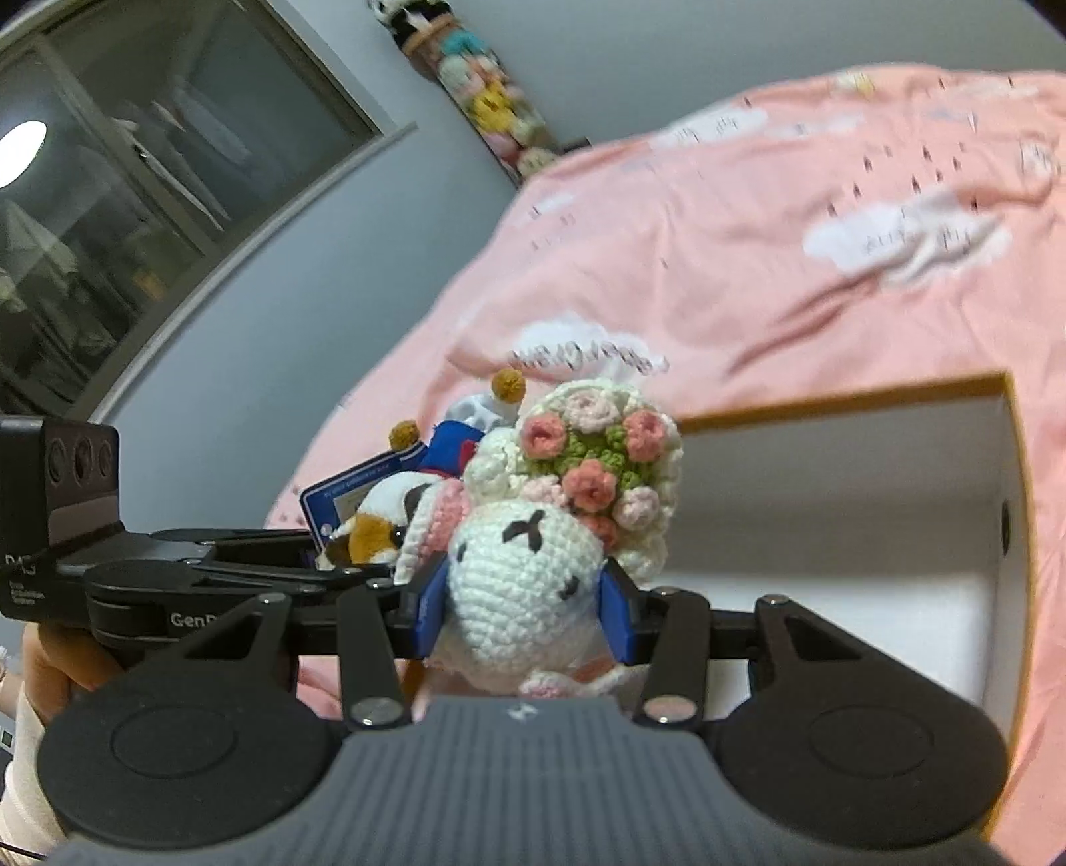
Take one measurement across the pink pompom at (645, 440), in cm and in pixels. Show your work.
Physical size ≈ 1.5 cm
Edge pixels: (641, 410), (649, 461)
Size in the image = √((649 - 641)² + (461 - 410)²) = 52 px
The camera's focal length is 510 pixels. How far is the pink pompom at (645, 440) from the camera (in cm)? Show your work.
Depth = focal length · physical size / size in the image = 510 · 1.5 / 52 = 14.7 cm
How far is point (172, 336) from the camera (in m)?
1.098
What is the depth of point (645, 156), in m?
0.774
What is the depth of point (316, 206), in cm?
134.7
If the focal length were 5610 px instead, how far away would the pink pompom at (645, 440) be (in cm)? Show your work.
Depth = focal length · physical size / size in the image = 5610 · 1.5 / 52 = 161.8 cm
